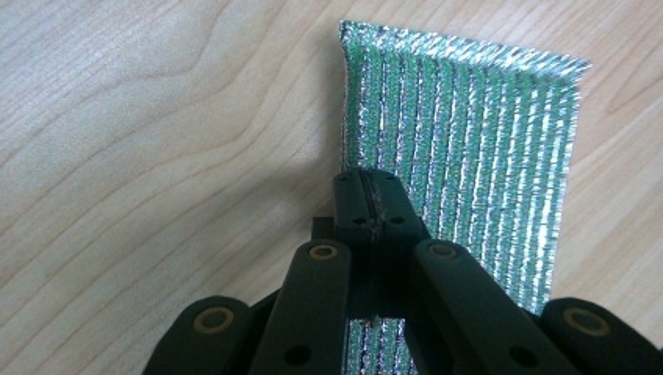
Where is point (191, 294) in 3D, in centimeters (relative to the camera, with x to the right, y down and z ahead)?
(-4.7, 3.6, 11.4)

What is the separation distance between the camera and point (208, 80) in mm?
106

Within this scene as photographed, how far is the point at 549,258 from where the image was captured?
131mm

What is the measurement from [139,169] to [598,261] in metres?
0.193

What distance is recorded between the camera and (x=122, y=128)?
0.102m

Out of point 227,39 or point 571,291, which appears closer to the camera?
point 227,39

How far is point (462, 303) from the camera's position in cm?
5.8

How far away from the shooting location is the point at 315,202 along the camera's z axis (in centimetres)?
12.0

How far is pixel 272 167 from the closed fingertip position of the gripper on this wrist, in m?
0.031

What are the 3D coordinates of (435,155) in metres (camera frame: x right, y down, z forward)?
(0.034, -0.011, 0.110)

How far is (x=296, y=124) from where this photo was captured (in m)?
0.114

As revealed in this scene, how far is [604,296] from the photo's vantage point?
0.159 meters

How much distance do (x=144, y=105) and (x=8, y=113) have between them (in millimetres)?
35

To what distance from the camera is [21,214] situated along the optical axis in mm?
99

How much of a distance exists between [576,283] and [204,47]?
18.2 centimetres

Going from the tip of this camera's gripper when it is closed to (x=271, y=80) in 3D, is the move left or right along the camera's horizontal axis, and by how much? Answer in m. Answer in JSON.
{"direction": "left", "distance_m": 0.029}

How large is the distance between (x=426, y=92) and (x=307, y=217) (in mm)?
57

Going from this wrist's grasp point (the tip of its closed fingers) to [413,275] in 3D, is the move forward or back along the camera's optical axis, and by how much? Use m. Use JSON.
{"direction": "back", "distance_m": 0.037}

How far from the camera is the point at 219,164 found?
11.0 centimetres

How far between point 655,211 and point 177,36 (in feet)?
0.708

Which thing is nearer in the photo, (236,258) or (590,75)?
(236,258)

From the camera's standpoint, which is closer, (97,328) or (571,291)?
(97,328)

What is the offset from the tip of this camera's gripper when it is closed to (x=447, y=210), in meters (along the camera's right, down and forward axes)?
(0.030, 0.006, 0.005)

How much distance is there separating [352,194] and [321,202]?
0.032 meters

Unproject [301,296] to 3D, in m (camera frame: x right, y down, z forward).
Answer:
(-0.006, 0.019, 0.061)
